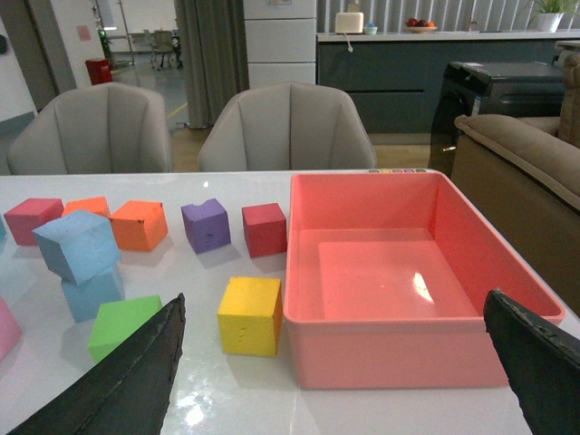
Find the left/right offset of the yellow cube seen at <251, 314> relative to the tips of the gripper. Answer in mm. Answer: left 49 millimeters
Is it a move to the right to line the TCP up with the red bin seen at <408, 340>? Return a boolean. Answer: true
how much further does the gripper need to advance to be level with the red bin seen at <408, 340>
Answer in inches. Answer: approximately 5.8 inches
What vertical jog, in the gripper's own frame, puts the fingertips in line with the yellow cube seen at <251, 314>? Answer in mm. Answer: down 200 millimeters
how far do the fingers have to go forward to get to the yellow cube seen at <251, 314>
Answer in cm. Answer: approximately 19.9 centimeters
